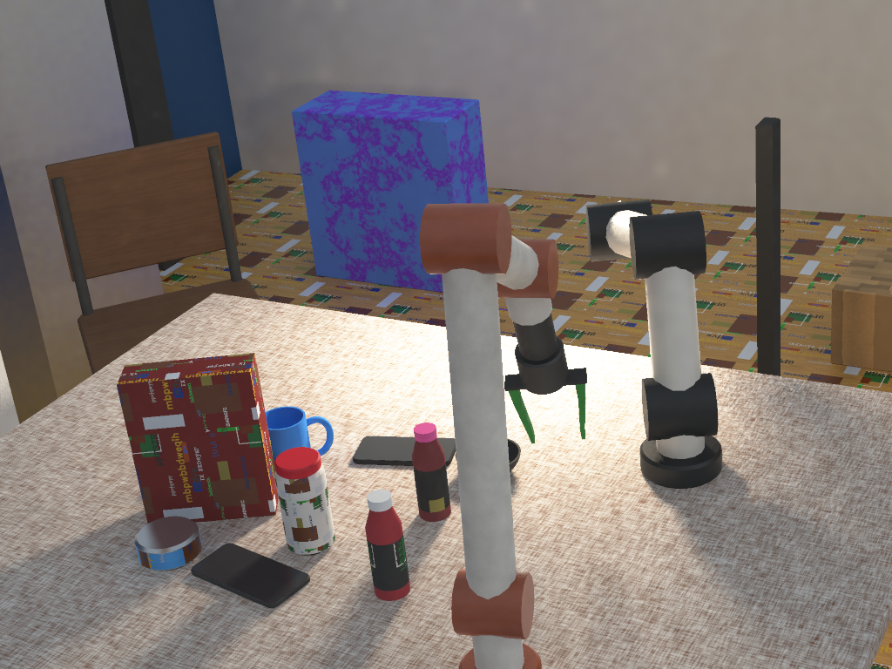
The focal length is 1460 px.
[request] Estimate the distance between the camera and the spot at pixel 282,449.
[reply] 2.05 meters
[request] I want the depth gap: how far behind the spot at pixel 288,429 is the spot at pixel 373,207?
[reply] 2.61 meters
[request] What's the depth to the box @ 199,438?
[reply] 1.95 meters
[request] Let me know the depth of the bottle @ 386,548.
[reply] 1.77 meters
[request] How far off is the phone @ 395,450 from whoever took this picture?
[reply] 2.12 meters
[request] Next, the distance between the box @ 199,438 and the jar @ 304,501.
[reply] 0.19 meters
